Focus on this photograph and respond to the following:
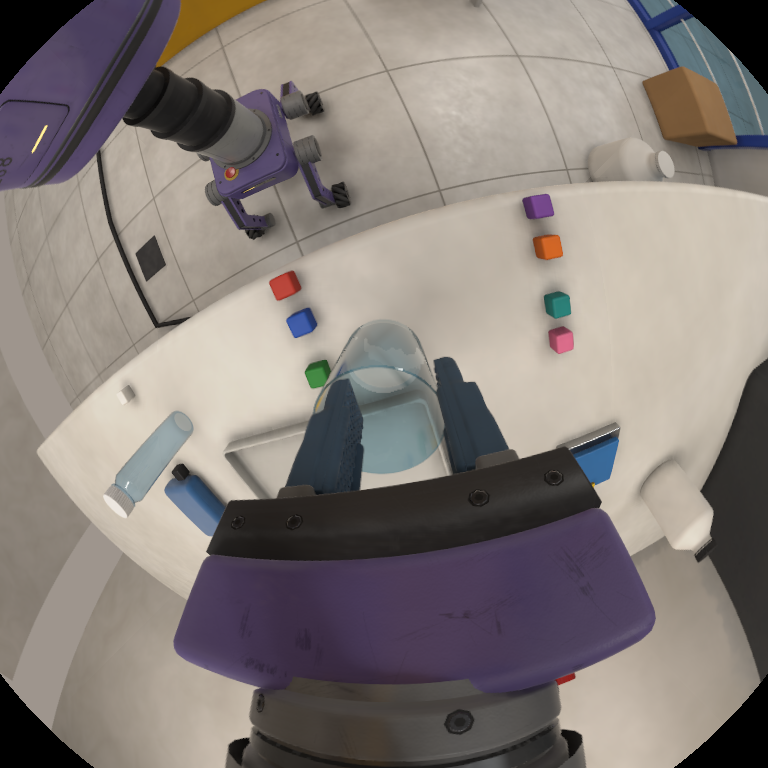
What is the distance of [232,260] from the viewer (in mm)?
1065

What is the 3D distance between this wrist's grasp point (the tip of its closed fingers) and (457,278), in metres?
0.16

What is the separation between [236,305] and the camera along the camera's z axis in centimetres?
27.2

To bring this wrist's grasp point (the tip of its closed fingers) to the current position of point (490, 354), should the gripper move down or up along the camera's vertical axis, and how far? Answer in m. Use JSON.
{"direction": "up", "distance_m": 0.035}

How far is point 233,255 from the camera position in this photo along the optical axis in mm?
1055

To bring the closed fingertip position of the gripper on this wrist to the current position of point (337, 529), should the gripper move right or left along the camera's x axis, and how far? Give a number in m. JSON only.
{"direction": "left", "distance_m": 0.017}

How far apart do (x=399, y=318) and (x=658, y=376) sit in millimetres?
396

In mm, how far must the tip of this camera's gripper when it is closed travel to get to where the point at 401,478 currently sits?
254

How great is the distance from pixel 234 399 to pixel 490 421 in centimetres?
32.4

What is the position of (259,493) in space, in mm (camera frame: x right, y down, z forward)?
(-187, 164, 387)

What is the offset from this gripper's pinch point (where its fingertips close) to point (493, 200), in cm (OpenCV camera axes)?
(9.6, -17.5, 6.7)

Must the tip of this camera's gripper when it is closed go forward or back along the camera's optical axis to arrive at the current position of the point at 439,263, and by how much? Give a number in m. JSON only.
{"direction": "forward", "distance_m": 0.097}

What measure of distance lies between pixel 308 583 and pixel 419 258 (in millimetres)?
259

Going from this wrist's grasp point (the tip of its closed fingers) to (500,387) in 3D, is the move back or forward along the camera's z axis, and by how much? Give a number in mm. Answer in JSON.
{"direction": "forward", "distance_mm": 157}

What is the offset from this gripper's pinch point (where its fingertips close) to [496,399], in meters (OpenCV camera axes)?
(0.123, 0.014, 0.164)

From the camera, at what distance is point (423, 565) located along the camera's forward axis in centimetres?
4.6

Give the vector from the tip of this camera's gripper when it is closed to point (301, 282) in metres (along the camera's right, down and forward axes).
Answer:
(-0.086, -0.102, 0.108)

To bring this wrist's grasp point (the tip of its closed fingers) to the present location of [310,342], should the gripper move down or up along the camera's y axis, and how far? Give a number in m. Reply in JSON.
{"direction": "up", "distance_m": 0.047}

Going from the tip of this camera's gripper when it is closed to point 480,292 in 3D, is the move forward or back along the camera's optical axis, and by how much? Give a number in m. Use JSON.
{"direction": "forward", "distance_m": 0.108}

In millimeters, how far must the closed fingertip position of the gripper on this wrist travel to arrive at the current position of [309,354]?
171
